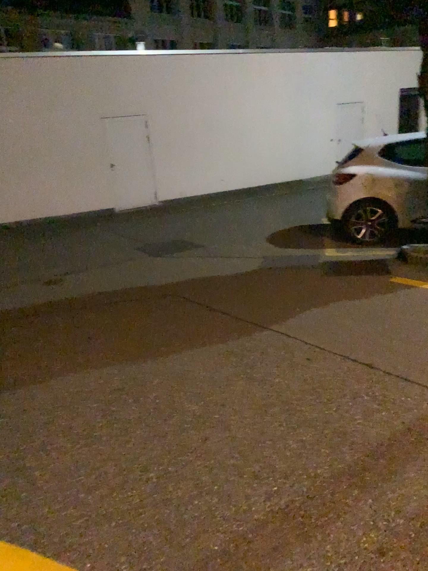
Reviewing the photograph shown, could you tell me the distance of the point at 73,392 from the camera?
311 centimetres

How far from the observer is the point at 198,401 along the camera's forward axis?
2869mm

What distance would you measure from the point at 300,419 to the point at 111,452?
103 cm

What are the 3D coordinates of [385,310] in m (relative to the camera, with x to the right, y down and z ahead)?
(1.44, 0.26, 3.93)

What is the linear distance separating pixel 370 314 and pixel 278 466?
199 centimetres

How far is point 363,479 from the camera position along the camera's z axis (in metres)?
2.11

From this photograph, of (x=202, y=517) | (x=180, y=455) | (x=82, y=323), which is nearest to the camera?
(x=202, y=517)

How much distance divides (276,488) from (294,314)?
2.06 metres

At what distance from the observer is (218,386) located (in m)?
3.02

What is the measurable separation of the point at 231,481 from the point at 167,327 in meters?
1.98

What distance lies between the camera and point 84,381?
128 inches

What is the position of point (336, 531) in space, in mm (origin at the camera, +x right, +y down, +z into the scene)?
(489, 994, 1867)

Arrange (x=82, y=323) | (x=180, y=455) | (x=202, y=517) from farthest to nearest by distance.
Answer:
(x=82, y=323) > (x=180, y=455) > (x=202, y=517)

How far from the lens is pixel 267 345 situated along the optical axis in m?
3.51

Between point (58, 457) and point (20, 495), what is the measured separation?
0.27 m

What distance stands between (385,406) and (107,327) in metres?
2.44

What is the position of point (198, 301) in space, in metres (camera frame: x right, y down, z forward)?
(-0.14, 0.21, 4.58)

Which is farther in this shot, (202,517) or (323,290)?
(323,290)

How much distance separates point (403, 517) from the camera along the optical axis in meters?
1.89

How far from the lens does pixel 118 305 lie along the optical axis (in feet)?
15.3

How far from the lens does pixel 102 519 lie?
205 centimetres

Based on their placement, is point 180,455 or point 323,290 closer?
point 180,455

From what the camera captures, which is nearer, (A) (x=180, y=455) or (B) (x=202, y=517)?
(B) (x=202, y=517)
